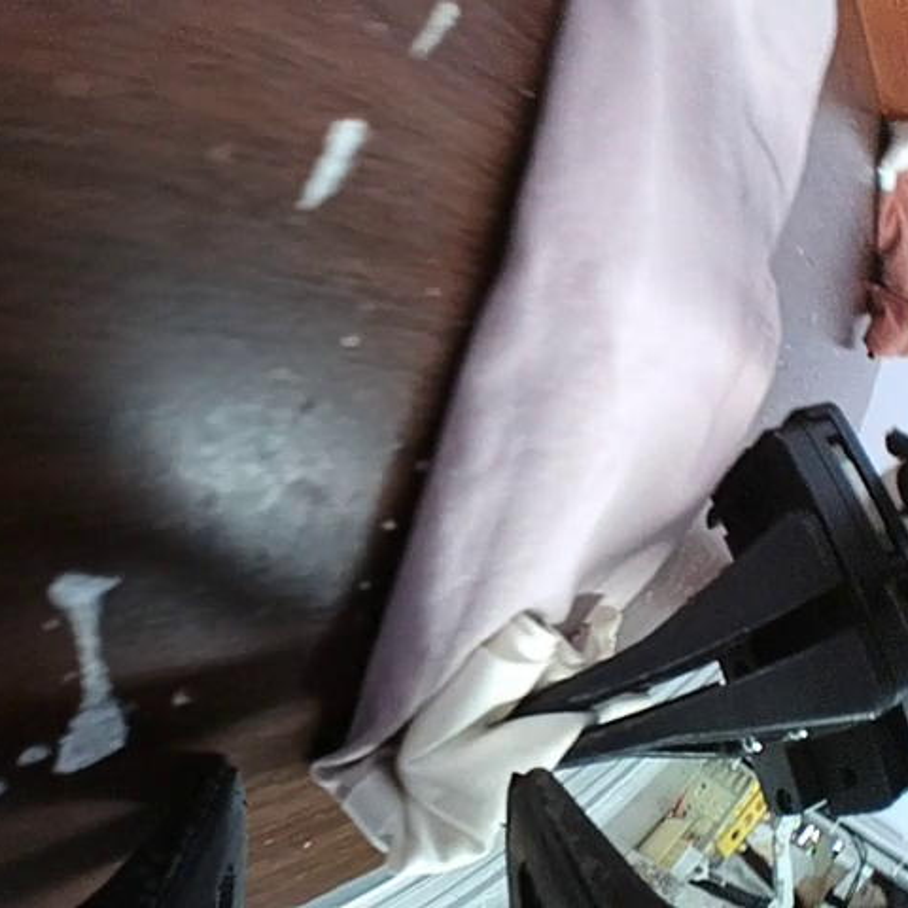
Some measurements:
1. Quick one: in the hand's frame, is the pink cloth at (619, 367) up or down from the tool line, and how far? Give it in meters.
up by 0.063 meters
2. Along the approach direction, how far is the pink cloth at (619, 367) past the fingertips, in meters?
0.026 meters
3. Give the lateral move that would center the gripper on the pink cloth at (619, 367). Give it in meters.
right by 0.036 meters
